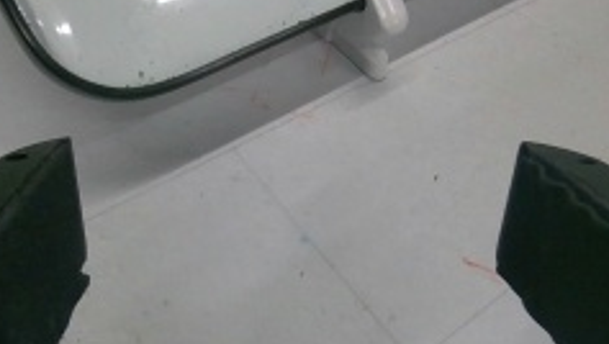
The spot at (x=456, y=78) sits 234 millimeters from the camera.
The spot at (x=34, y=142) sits 182 millimeters from the camera.
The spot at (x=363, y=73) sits 228 millimeters from the camera.
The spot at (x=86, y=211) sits 171 millimeters from the camera.
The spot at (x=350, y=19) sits 217 millimeters from the camera.
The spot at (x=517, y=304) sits 176 millimeters from the camera.
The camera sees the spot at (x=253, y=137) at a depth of 199 millimeters.
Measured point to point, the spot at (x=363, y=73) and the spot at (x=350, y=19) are 22 millimeters apart.
